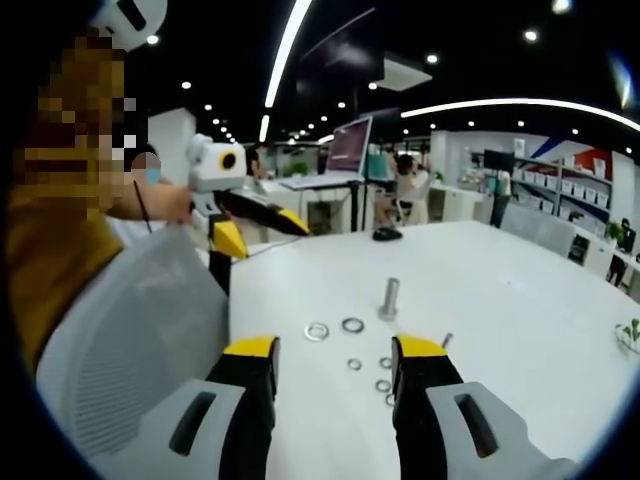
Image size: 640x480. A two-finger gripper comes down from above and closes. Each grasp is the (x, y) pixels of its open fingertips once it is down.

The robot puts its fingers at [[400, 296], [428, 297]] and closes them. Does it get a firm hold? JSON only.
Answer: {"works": false, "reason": "misses"}

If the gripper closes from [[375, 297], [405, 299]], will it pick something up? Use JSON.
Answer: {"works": true}

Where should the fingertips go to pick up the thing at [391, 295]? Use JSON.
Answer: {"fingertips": [[381, 289], [404, 305]]}

